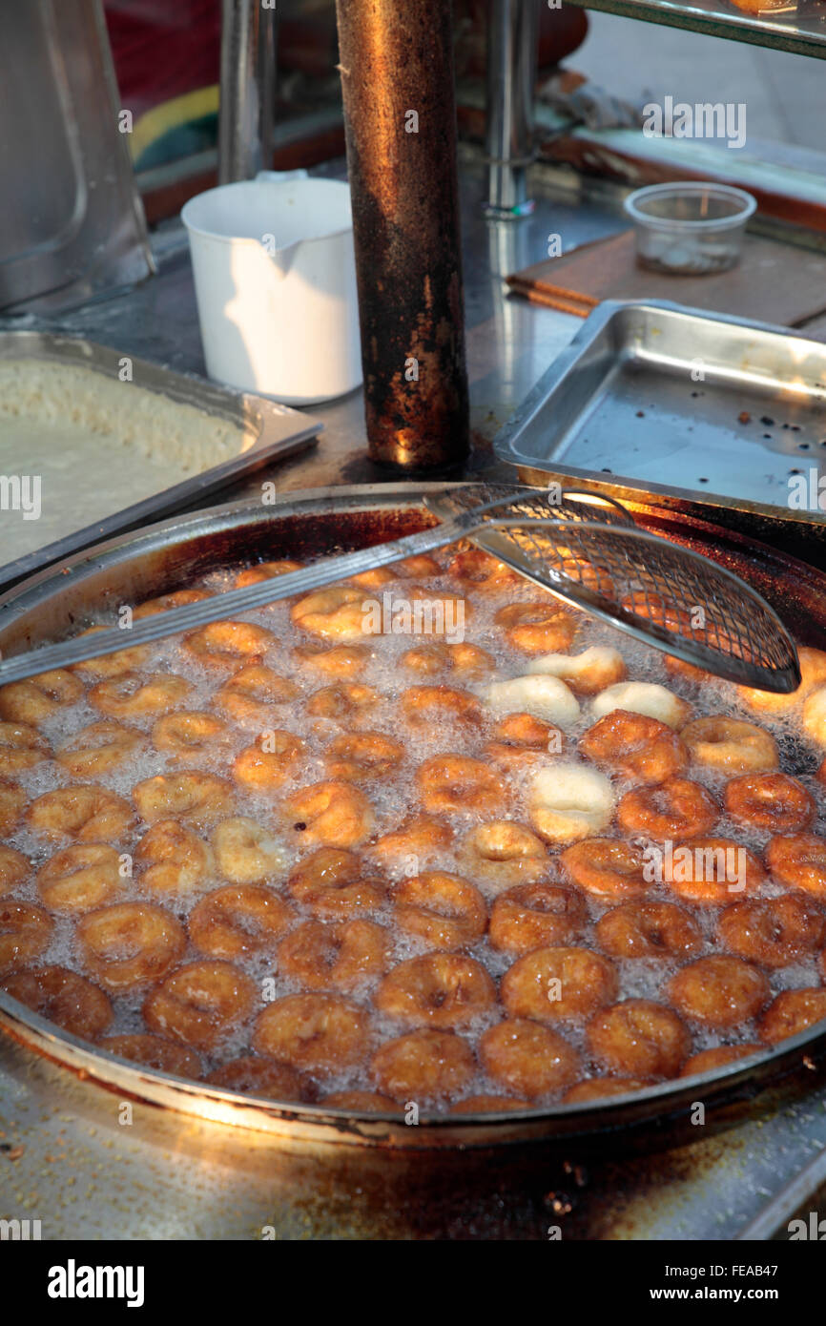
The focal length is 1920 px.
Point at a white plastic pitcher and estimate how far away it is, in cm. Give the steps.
Pixel: (276, 285)
Edge pixels: (258, 176), (299, 404)
Apparent span = sqrt((299 - 258)^2 + (404 - 176)^2) = 232 px
True span ≈ 17.9 cm
Distance = focal length * true span / apparent span = 1920 * 17.9 / 232 = 148.1 cm
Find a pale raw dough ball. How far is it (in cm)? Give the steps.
Pixel: (536, 699)
Edge pixels: (488, 690), (578, 707)
Apparent span = sqrt((578 - 488)^2 + (707 - 690)^2) = 92 px
True span ≈ 5.7 cm
Distance = focal length * true span / apparent span = 1920 * 5.7 / 92 = 119.0 cm
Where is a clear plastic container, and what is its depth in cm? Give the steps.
Pixel: (690, 225)
Edge pixels: (636, 228), (745, 224)
Apparent span = sqrt((745 - 636)^2 + (228 - 224)^2) = 109 px
True span ≈ 9.6 cm
Distance = focal length * true span / apparent span = 1920 * 9.6 / 109 = 169.1 cm
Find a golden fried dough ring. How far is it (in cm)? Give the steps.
Pixel: (437, 991)
Edge pixels: (376, 995), (495, 986)
Apparent span = sqrt((495 - 376)^2 + (995 - 986)^2) = 119 px
True span ≈ 6.4 cm
Distance = focal length * true span / apparent span = 1920 * 6.4 / 119 = 103.3 cm
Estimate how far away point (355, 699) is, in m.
1.217
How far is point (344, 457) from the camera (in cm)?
145.3
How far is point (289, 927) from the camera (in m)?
1.068
